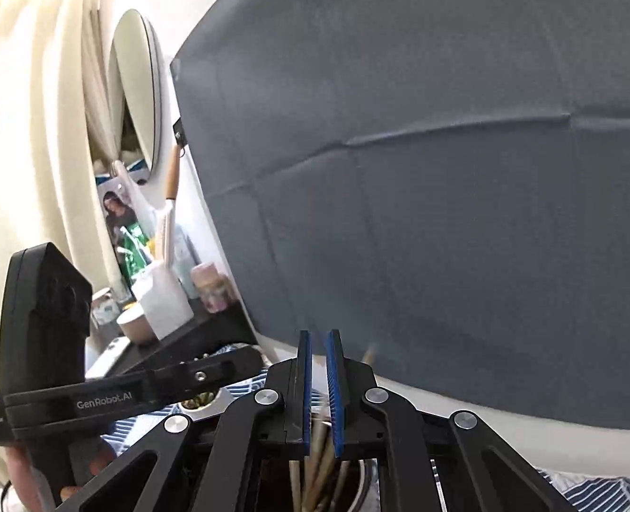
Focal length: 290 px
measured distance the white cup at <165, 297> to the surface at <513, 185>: 61.5 centimetres
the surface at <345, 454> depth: 6.4 centimetres
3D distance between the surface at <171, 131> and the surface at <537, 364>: 74.6 centimetres
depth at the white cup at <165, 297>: 55.5 centimetres
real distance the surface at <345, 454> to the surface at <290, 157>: 31.9 centimetres
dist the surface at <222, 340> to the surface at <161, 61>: 65.2 centimetres
